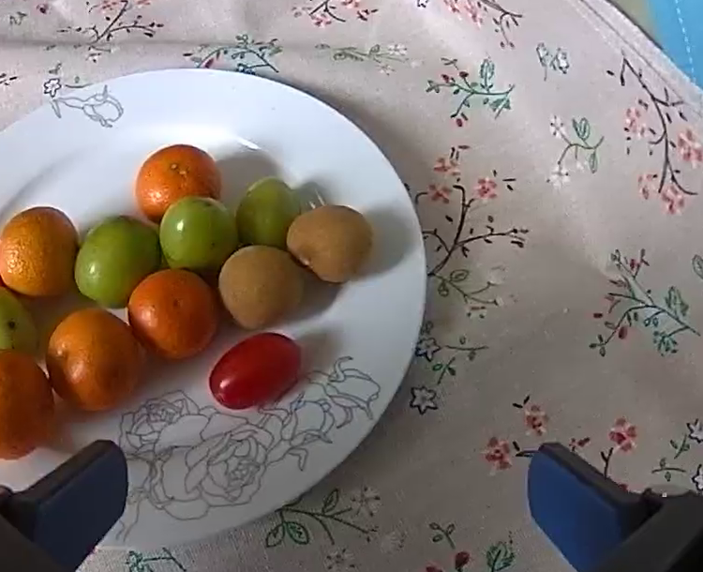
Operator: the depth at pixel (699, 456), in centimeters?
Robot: around 22.1 centimeters
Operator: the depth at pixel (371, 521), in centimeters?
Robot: around 21.0 centimeters
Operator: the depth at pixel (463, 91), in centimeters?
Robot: around 30.7 centimeters
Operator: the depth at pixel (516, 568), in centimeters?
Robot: around 20.2 centimeters
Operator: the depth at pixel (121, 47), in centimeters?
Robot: around 31.4 centimeters
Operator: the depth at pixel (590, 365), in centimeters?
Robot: around 24.0 centimeters
